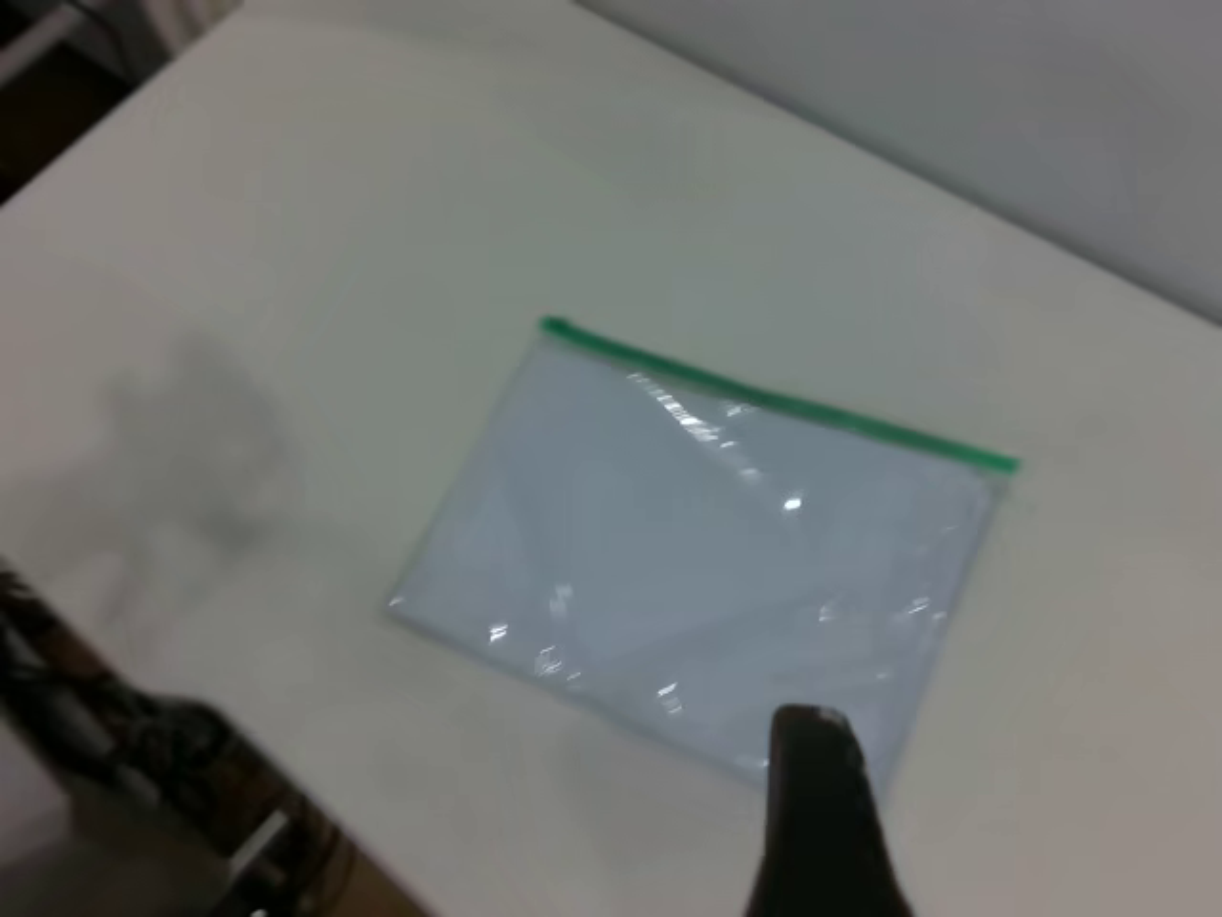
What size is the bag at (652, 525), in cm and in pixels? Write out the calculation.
Actual size ≈ 31.3 cm
Opposite edges: (473, 451), (939, 643)
Size in the image = √((939 − 473)² + (643 − 451)²) = 504 px
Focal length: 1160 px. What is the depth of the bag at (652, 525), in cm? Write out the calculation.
Distance = focal length × actual size / size in the image = 1160 × 31.3 / 504 = 72.0 cm
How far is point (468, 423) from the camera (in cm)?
77.2
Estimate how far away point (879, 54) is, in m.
0.757
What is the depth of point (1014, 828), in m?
0.604
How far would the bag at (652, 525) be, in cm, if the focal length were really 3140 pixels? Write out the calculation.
Distance = focal length × actual size / size in the image = 3140 × 31.3 / 504 = 195.0 cm
